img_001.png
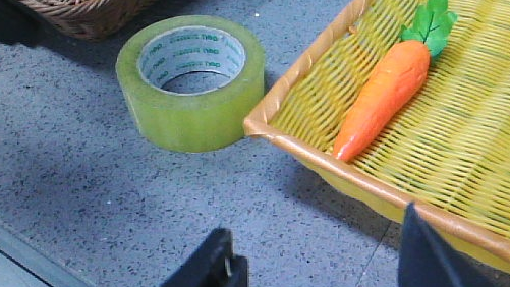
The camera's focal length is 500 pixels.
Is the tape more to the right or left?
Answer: Left
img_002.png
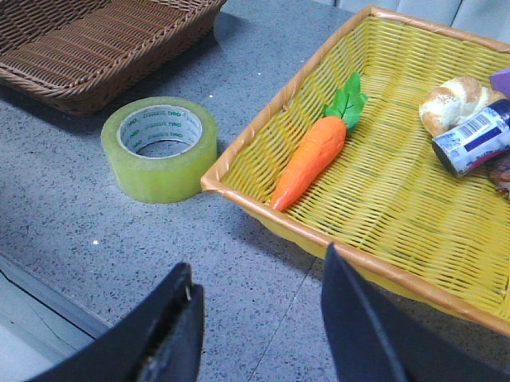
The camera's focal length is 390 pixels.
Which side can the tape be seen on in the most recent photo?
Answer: Left
